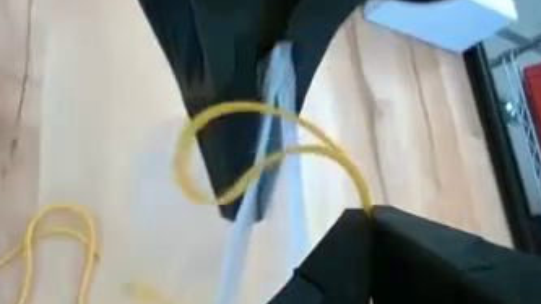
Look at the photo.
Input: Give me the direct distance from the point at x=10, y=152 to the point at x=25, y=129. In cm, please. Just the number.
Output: 1.5
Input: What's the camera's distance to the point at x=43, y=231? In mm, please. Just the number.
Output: 282
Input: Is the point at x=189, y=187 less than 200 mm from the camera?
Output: Nope
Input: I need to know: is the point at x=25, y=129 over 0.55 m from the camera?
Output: Nope
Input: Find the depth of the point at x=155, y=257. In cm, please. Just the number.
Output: 31.1
